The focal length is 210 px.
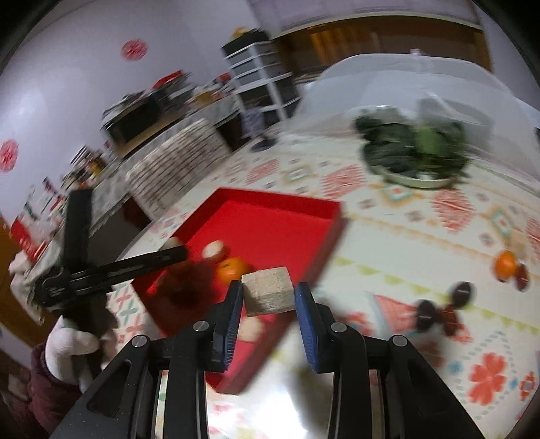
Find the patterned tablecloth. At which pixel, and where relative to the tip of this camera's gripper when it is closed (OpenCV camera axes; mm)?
(422, 256), offset (169, -11, 50)

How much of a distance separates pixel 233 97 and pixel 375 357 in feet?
5.788

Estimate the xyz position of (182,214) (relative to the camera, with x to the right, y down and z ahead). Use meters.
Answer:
(-0.187, -0.042, 0.433)

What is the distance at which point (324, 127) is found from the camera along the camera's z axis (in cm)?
44.5

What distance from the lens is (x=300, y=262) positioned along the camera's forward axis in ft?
0.772

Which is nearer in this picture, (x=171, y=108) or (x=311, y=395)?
(x=311, y=395)

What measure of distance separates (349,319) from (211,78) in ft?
6.991

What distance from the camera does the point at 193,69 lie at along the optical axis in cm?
137.2

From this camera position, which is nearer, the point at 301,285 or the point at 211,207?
the point at 301,285

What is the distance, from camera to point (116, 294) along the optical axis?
1.071 ft

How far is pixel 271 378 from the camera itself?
156mm

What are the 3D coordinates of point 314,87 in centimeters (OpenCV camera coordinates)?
(11.9, -35.9, 41.2)

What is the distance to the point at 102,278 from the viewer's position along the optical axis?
12.9 cm

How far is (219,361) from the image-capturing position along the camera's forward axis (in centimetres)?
6.5

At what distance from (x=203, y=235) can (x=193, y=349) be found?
289mm

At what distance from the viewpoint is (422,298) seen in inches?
5.96

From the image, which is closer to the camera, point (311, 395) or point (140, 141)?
point (311, 395)

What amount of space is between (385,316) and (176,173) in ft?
2.394

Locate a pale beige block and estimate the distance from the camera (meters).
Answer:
(268, 295), 0.121 meters
